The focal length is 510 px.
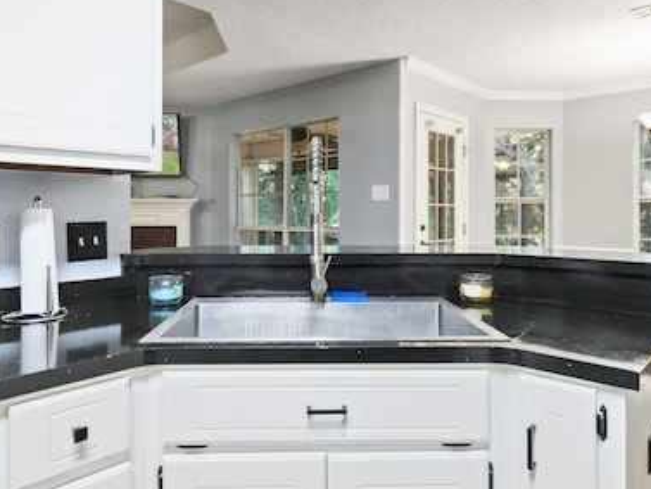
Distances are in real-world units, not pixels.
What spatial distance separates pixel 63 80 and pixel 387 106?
10.6ft

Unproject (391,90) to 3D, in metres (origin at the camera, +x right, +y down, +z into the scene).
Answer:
(0.53, -1.26, 4.08)

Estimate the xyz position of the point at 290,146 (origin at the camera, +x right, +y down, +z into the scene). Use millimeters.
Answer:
(-356, -1013, 5128)

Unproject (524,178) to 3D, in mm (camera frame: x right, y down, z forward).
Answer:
(2127, -718, 5485)

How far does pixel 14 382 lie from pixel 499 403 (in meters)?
0.97

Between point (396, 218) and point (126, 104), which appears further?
point (396, 218)

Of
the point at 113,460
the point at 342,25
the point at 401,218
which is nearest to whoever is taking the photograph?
the point at 113,460

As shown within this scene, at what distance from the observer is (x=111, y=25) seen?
1272 millimetres

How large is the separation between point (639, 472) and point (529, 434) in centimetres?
22

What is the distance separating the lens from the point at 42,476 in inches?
37.2

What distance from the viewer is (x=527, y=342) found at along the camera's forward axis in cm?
118

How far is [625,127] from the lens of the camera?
15.8 ft

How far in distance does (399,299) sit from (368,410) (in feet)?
1.89

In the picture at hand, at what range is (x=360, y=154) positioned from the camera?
4372mm

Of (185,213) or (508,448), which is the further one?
(185,213)

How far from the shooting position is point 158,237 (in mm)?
5472

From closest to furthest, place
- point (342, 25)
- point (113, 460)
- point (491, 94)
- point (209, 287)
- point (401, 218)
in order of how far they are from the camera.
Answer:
point (113, 460) → point (209, 287) → point (342, 25) → point (401, 218) → point (491, 94)

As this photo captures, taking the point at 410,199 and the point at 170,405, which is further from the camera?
the point at 410,199

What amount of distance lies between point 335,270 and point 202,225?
4.48 meters

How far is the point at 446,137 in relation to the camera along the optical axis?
466cm

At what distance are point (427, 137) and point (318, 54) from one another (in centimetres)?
118

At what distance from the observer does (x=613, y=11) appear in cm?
299

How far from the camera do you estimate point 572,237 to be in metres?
5.25
